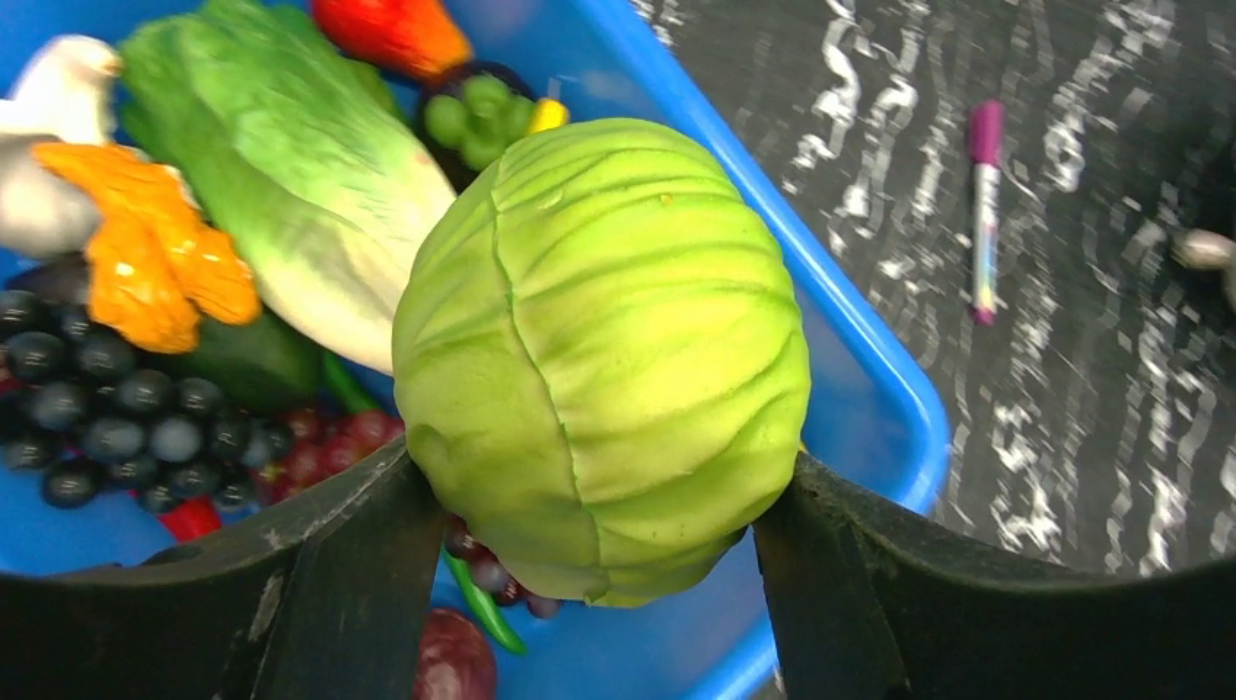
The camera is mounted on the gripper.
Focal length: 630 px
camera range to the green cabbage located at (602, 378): 3.6 inches.
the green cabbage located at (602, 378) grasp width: 2.9 inches.
